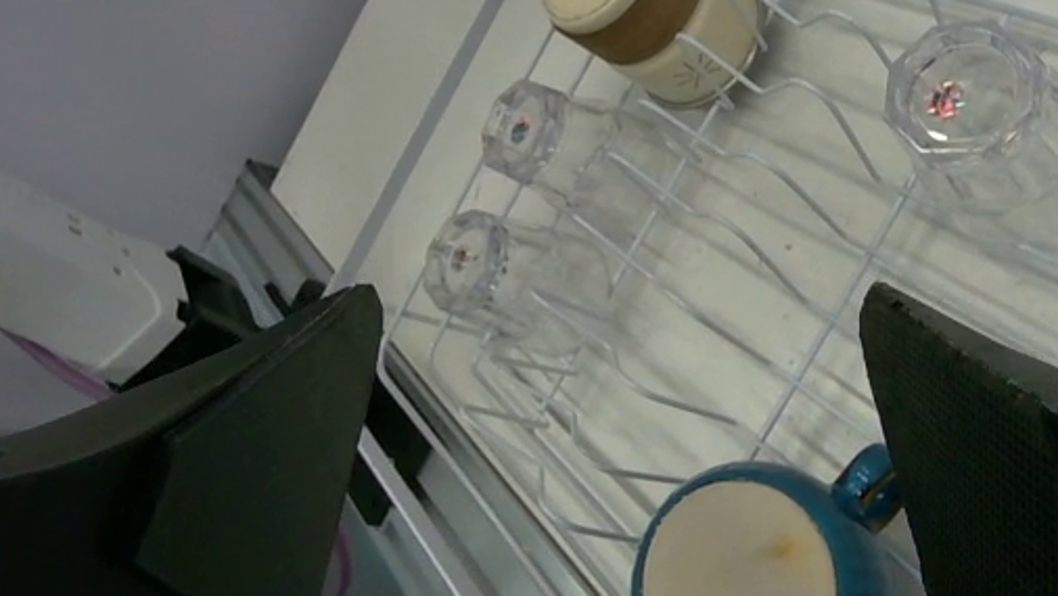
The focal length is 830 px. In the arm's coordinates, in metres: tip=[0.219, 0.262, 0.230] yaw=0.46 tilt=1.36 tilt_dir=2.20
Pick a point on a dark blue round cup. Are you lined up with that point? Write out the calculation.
Dark blue round cup: at (854, 507)
Going straight down, the gripper lands at: (990, 421)
Offset right in the picture ≈ -0.031 m
Offset up in the picture ≈ -0.031 m
Picture right, in the arm's axes = (cos(yaw), sin(yaw)) = (cos(0.46), sin(0.46)) = (0.896, 0.444)
Picture up, in the arm's axes = (-sin(yaw), cos(yaw)) = (-0.444, 0.896)
Move = offset right · picture right + offset up · picture up = -0.031 · (0.896, 0.444) + (-0.031) · (-0.444, 0.896) = (-0.014, -0.042) m
New position = tip + move = (0.219, 0.262) + (-0.014, -0.042) = (0.205, 0.220) m
Length of the move = √((-0.014)² + (-0.042)²) = 0.044 m
Lined up (within 0.02 m)? 0.044 ≥ 0.02, so no
